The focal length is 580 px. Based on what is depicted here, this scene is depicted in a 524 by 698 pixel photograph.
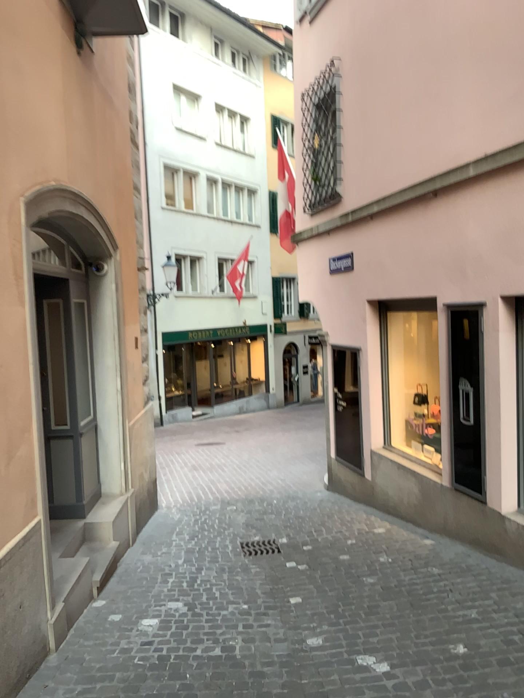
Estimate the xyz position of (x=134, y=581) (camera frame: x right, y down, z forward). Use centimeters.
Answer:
(-100, 181, 453)

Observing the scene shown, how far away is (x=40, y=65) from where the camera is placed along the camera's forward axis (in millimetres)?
3732

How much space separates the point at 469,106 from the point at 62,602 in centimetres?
471

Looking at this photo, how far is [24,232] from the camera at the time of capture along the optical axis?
126 inches

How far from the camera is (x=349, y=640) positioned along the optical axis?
11.4 feet

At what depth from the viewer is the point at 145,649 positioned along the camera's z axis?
11.3 feet

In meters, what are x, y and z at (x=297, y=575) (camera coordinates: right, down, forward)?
(0.27, 1.80, 4.61)

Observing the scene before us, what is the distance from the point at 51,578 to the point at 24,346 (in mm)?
1490

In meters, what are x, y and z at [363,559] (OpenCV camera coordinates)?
(0.84, 1.78, 4.89)

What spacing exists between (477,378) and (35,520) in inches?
137

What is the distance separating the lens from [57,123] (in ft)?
13.2

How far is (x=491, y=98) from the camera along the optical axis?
14.7ft

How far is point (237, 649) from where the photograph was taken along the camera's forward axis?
3418 mm

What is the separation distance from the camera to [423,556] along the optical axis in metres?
4.86

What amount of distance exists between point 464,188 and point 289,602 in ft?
11.4

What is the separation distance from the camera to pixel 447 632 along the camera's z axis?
3.47 meters

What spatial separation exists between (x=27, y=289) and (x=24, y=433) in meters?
0.79
